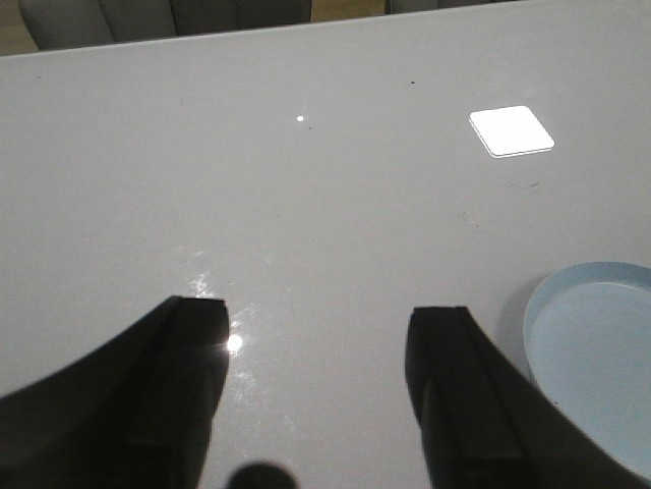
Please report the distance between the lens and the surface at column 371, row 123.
0.612 meters

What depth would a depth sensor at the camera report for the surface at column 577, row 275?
0.445 meters

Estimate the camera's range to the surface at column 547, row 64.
0.698 meters

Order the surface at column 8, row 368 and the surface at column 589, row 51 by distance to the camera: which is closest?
the surface at column 8, row 368

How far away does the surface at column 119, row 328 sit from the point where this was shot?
0.424 meters

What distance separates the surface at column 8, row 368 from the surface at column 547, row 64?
0.718 meters

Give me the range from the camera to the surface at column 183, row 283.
0.454 meters

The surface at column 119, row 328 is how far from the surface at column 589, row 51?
0.712 meters

